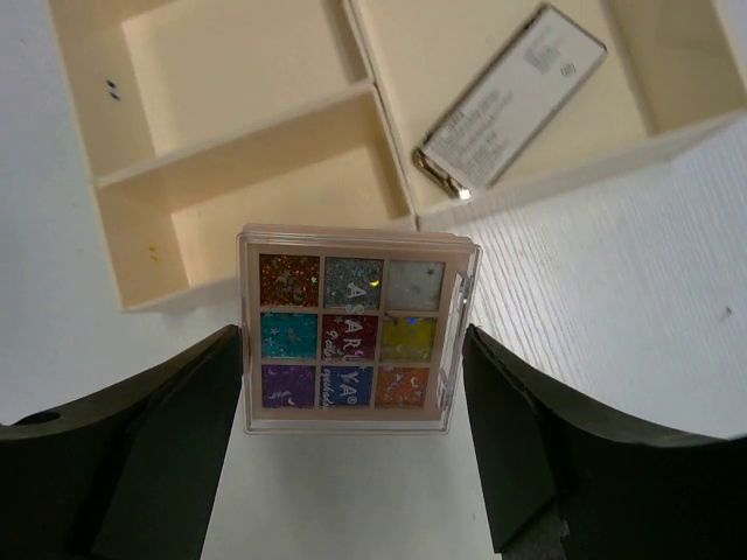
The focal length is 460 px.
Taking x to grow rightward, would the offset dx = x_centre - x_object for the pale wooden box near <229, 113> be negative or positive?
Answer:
Positive
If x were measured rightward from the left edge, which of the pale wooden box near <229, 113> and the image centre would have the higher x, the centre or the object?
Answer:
The centre
